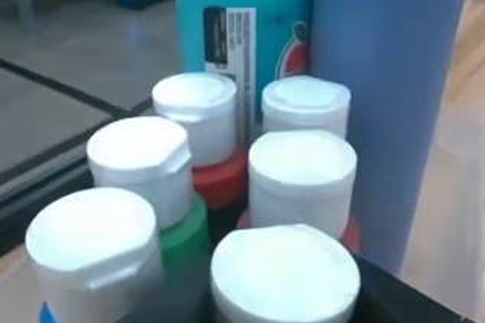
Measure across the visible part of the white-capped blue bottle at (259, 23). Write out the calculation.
True size ≈ 4.5 cm
Edge pixels: (178, 23), (308, 23)
Size in the image = 308 - 178 = 130 px
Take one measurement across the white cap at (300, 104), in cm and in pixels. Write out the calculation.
True size ≈ 2.5 cm
Edge pixels: (261, 101), (347, 108)
Size in the image = sqrt((347 - 261)^2 + (108 - 101)^2) = 86 px
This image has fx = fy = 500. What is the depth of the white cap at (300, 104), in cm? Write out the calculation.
Distance from the camera = focal length * true size / size in the image = 500 * 2.5 / 86 = 14.5 cm
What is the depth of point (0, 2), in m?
3.631
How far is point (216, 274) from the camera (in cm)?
9.0
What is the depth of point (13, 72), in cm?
261.7
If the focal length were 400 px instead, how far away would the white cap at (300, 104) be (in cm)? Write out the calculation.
Distance from the camera = focal length * true size / size in the image = 400 * 2.5 / 86 = 11.6 cm
